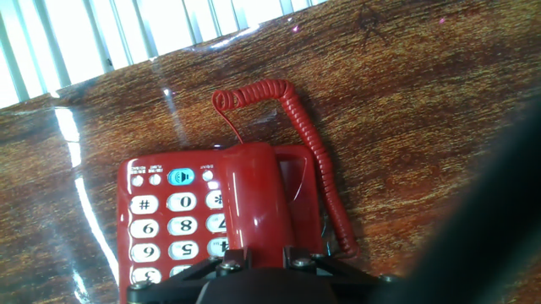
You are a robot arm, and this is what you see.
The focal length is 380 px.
depth of the surface at (x=483, y=134): 32.3 centimetres
measured depth of the surface at (x=513, y=25): 31.2 centimetres
depth at the surface at (x=56, y=209): 34.0 centimetres
